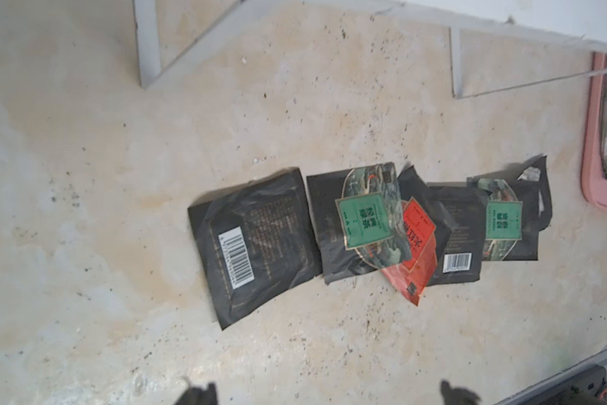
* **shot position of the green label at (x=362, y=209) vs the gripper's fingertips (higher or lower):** Higher.
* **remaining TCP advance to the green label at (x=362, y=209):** 21.2 cm.
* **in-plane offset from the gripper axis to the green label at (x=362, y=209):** Right 3.8 cm, down 8.5 cm.
